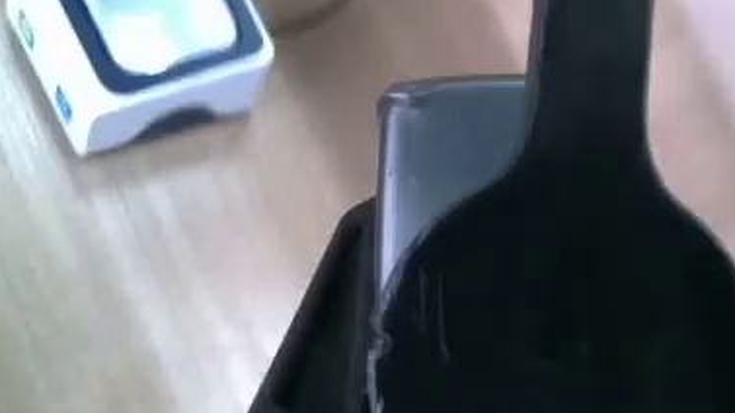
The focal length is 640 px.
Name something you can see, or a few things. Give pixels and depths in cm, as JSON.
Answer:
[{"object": "white barcode scanner", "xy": [141, 32], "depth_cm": 35.3}]

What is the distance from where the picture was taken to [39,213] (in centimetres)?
36.0

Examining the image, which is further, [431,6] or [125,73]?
[431,6]

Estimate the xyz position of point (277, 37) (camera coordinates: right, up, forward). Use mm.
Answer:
(-60, 115, 456)

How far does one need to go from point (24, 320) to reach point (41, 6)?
0.523 feet

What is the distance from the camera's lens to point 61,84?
353 mm

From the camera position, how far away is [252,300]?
1.276 feet

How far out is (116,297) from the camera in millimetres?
361

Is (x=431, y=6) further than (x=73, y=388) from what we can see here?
Yes

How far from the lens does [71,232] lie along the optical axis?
0.363m

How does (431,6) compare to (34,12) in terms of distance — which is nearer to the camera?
(34,12)

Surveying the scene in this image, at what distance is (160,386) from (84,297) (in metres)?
0.063

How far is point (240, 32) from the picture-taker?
0.368 m

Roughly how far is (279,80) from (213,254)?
0.131 meters

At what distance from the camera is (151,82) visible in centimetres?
34.5

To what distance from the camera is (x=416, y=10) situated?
20.44 inches

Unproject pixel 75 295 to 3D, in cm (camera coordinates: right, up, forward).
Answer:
(-15.5, -4.8, 35.4)

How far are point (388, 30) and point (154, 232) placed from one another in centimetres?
23.7
